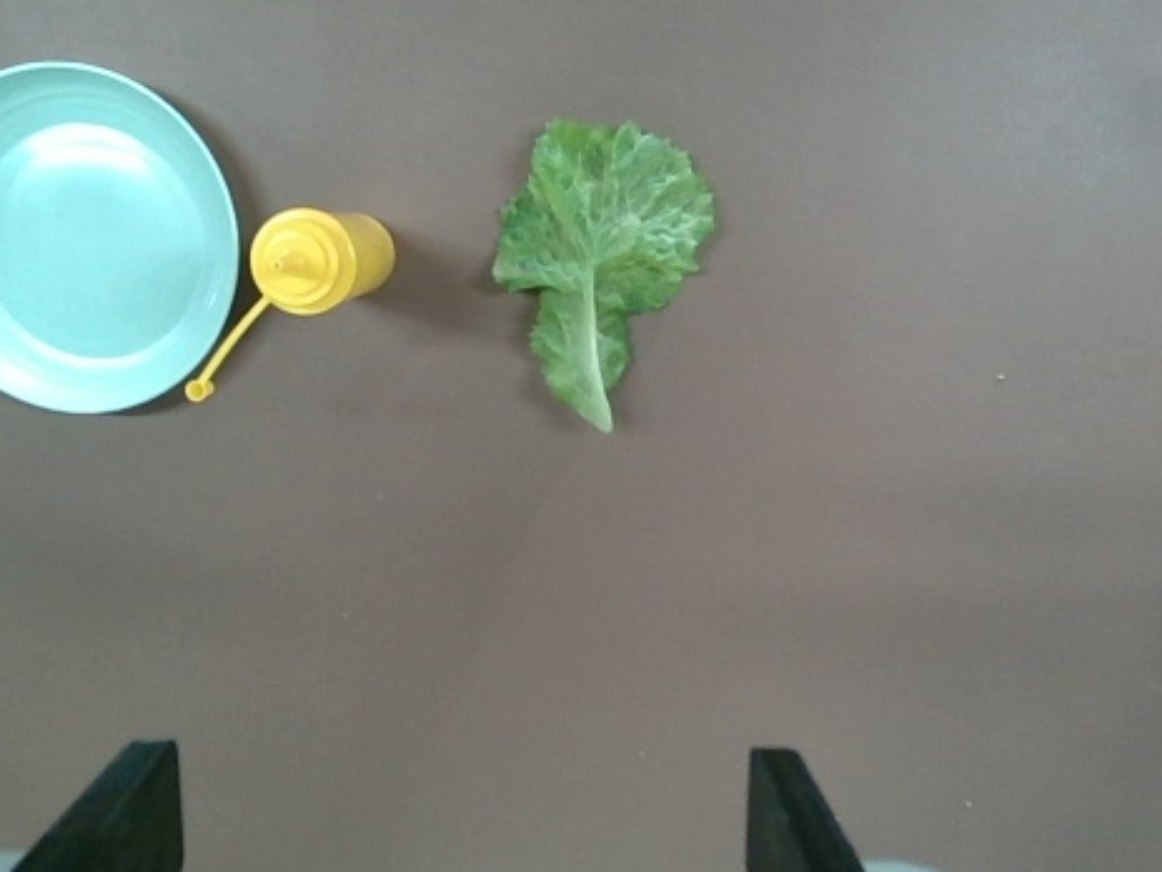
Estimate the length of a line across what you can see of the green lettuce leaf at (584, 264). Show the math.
Actual size ≈ 14.0 cm
Opposite edges: (536, 354), (654, 136)
Size in the image = √((654 − 536)² + (354 − 136)²) = 248 px
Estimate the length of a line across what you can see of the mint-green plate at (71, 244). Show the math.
Actual size ≈ 20.0 cm
Opposite edges: (70, 63), (70, 412)
Size in the image = 412 − 63 = 349 px
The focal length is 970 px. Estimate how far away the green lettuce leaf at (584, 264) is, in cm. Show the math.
Distance = focal length × actual size / size in the image = 970 × 14.0 / 248 = 54.8 cm
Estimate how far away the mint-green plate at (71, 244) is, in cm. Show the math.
Distance = focal length × actual size / size in the image = 970 × 20.0 / 349 = 55.6 cm
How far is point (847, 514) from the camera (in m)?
0.594
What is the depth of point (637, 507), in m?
0.599
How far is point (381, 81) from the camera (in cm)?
55.5
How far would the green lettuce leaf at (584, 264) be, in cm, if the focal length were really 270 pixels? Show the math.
Distance = focal length × actual size / size in the image = 270 × 14.0 / 248 = 15.2 cm
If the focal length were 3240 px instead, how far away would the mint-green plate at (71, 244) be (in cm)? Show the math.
Distance = focal length × actual size / size in the image = 3240 × 20.0 / 349 = 185.7 cm
